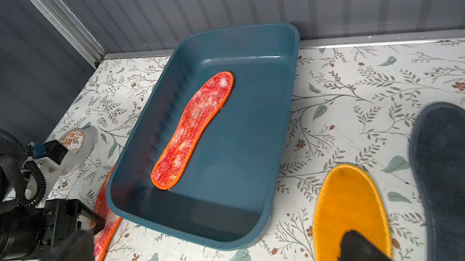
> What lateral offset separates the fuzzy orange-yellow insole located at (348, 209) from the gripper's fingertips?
right by 6.1 inches
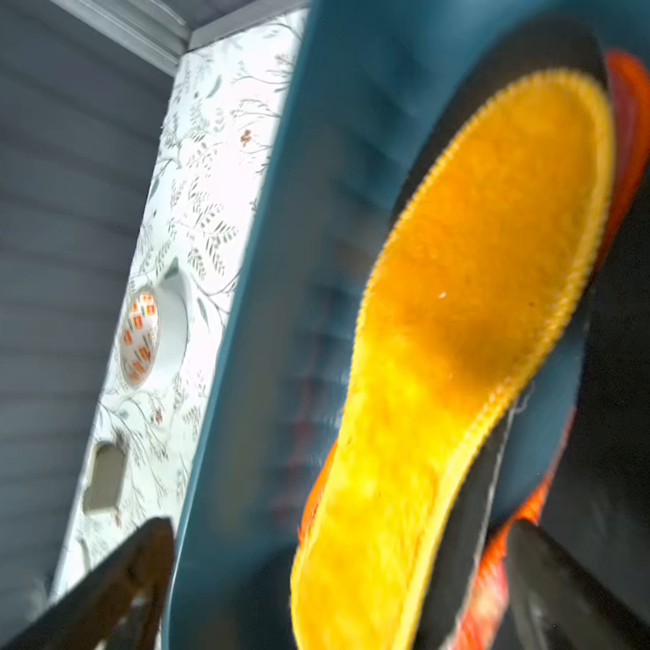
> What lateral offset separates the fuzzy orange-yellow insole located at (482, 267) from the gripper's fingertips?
right by 1.8 inches
